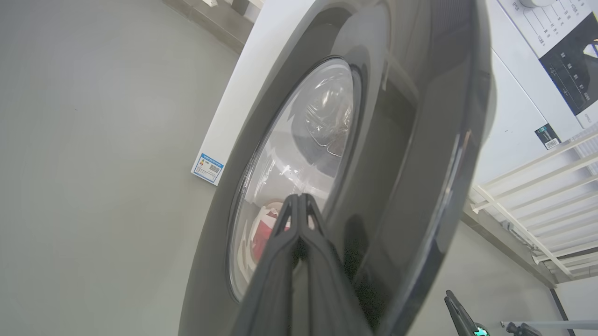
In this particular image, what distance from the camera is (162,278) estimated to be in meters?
0.55

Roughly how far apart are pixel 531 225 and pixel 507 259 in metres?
0.33

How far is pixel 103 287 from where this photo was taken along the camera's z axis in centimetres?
47.7

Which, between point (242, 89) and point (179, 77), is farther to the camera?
point (179, 77)

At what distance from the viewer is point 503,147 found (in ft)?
1.50

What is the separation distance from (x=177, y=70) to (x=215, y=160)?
473 mm

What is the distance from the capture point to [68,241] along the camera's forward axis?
0.47m

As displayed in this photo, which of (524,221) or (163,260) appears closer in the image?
(163,260)

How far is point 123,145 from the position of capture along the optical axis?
633 millimetres

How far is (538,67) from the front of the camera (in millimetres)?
351

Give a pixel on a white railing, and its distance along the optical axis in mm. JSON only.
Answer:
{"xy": [537, 186], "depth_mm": 1499}

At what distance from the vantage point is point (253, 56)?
413mm

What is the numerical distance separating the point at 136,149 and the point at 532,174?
87.73 inches

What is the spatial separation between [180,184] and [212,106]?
1.182 feet

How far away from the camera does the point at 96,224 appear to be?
520 mm

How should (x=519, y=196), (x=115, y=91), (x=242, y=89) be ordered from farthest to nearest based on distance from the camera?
(x=519, y=196), (x=115, y=91), (x=242, y=89)

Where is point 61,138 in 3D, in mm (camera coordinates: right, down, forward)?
(-607, -99, 546)

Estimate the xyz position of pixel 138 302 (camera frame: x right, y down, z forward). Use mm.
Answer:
(-368, 288, 500)
